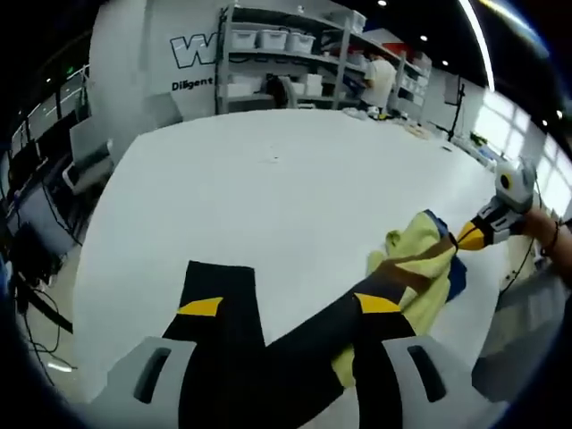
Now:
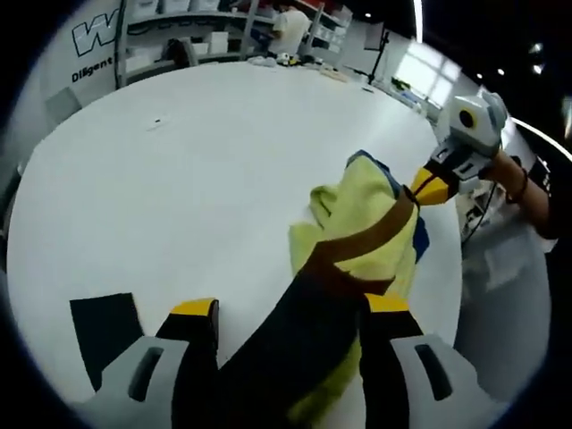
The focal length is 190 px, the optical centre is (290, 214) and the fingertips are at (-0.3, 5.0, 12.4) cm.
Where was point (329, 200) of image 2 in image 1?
[397, 241]
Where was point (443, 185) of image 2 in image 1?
[480, 234]
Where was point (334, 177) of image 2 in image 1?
[404, 226]
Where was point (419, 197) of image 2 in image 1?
[461, 243]
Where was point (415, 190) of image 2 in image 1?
[459, 238]
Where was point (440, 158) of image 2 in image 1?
[484, 214]
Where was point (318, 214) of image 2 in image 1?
[389, 250]
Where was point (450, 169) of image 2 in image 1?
[489, 222]
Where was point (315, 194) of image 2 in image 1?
[389, 236]
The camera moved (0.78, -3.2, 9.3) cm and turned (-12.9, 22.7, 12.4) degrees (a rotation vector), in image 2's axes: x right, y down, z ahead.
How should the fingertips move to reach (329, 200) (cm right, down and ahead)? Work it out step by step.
Match in image 1: (397, 241)
Lens distortion: too large to triangulate
Estimated depth: about 19.7 cm
Right of the camera = (x - centre x) * depth / focal length = (329 - 290) * 19.7 / 190 = 4.0 cm
Down from the camera = (y - centre y) * depth / focal length = (200 - 214) * 19.7 / 190 = -1.5 cm
From the fingertips = (right, down, depth) - fingertips = (4.0, -1.5, 19.7) - (-0.3, 5.0, 12.4) = (4.3, -6.5, 7.3) cm
Between the fingers? no
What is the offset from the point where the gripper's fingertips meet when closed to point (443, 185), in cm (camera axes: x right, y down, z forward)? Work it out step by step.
Match in image 1: (480, 234)
Lens distortion: too large to triangulate
Estimated depth: about 15.7 cm
Right of the camera: about 16.9 cm
Down from the camera: about -3.2 cm
From the fingertips = (right, down, depth) - fingertips = (16.9, -3.2, 15.7) - (-0.3, 5.0, 12.4) = (17.2, -8.2, 3.3) cm
Between the fingers? no
